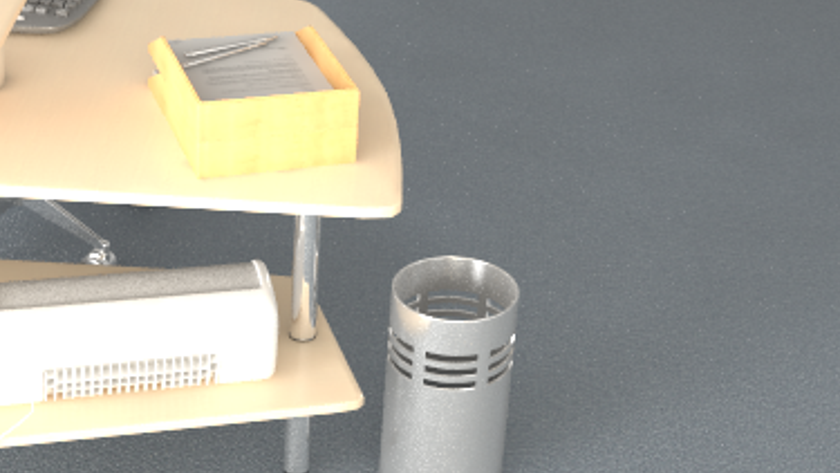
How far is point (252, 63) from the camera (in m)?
2.870
